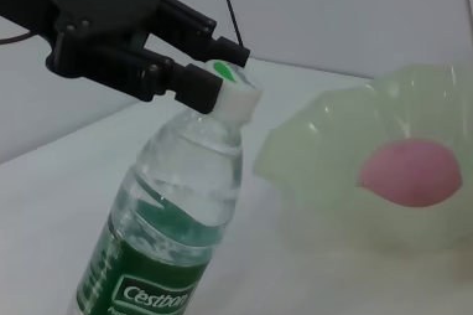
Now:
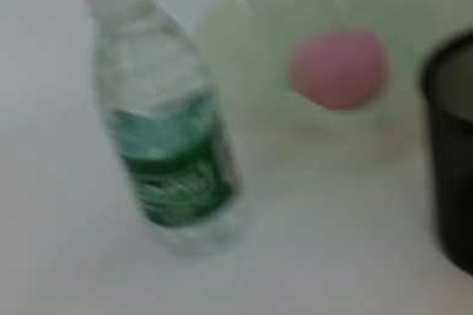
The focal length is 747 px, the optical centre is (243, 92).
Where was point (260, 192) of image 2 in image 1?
[329, 297]
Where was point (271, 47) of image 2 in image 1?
[339, 165]
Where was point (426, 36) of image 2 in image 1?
out of view
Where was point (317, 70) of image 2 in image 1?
[387, 176]
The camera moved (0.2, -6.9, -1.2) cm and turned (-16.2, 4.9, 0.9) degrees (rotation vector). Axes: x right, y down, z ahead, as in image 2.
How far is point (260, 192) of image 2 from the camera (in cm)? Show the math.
Match in image 1: (329, 297)
Lens distortion: small
Corrected for the turn = (329, 297) rotated by (16.2, -4.9, -0.9) degrees = (264, 79)
Parallax in y = 79 - 192 = -113 px
Pixels from centre = 79 - 92 = -13 px
Depth = (focal length · move down - pixels from centre · move ahead) / parallax = (747 · (-6.9) - (-13) · (-1.2)) / (-113) = (-5154.3 - 15.6) / (-113) = -5169.9 / (-113) = 45.8 cm
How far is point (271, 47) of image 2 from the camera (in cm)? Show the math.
Match in image 1: (339, 165)
Lens distortion: small
Corrected for the turn = (339, 165) rotated by (16.2, -4.9, -0.9) degrees = (274, -49)
Parallax in y = -49 - 47 = -96 px
Pixels from centre = -49 - 92 = -141 px
Depth = (focal length · move down - pixels from centre · move ahead) / parallax = (747 · (-6.9) - (-141) · (-1.2)) / (-96) = (-5154.3 - 169.2) / (-96) = -5323.5 / (-96) = 55.5 cm
